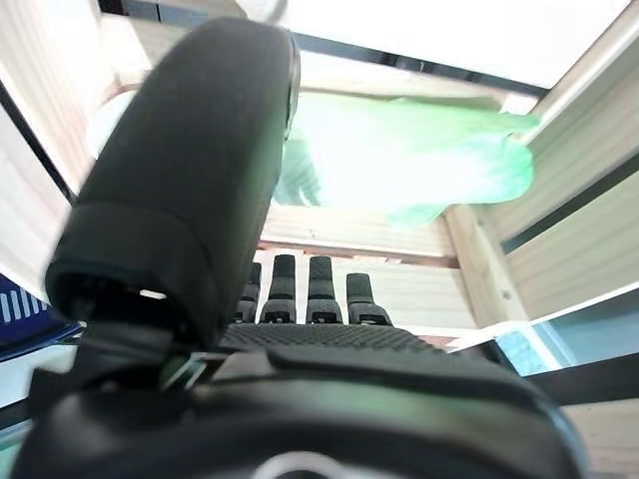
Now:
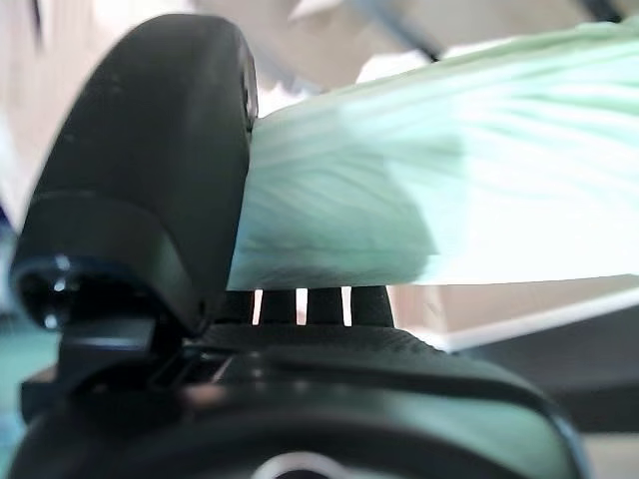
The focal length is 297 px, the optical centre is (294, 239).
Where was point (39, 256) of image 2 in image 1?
on the gripper
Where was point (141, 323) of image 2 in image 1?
on the gripper
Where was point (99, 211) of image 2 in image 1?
on the gripper
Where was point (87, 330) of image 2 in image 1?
on the gripper
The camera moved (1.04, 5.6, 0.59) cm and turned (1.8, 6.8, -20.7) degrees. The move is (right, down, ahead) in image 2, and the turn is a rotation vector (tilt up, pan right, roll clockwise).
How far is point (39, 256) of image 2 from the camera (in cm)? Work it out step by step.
Match in image 1: it moves with the camera, so can't triangulate
Depth: about 4.5 cm
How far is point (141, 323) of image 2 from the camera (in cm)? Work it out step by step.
Match in image 1: it moves with the camera, so can't triangulate
Depth: about 5.2 cm
